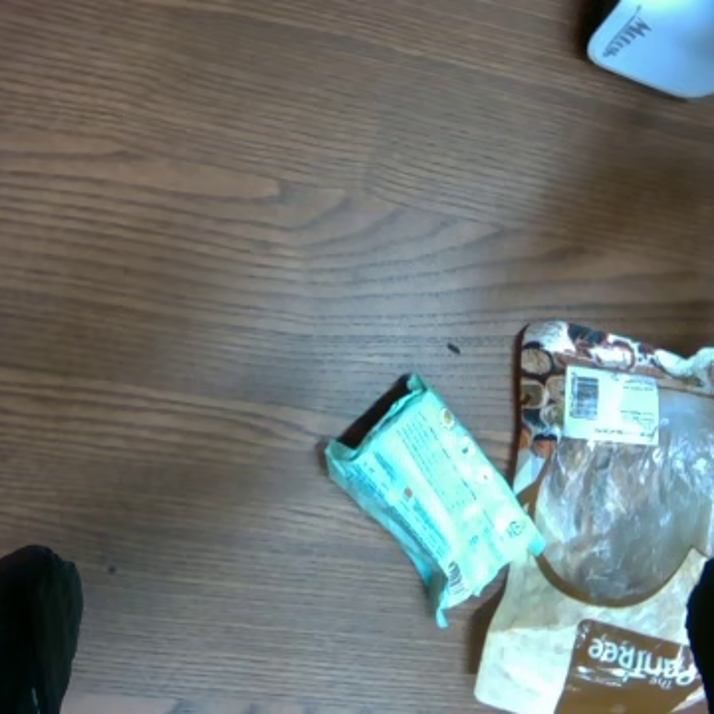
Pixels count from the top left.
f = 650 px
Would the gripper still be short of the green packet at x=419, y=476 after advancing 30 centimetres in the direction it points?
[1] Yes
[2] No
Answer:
2
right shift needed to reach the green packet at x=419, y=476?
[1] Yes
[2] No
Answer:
1
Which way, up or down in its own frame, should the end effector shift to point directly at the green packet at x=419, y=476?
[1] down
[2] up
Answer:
1
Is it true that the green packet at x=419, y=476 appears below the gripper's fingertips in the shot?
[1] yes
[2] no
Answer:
2
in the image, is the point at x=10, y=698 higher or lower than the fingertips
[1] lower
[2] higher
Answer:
1
